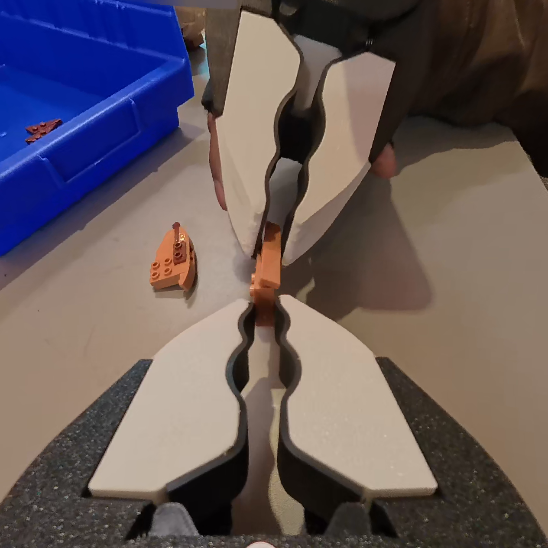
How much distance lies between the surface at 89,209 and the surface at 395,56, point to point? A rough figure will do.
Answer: around 0.22 metres
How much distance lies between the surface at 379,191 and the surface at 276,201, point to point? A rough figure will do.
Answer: around 0.07 metres
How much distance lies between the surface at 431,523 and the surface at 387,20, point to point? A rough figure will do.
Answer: around 0.18 metres
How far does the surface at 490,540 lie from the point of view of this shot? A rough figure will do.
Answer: around 0.05 metres
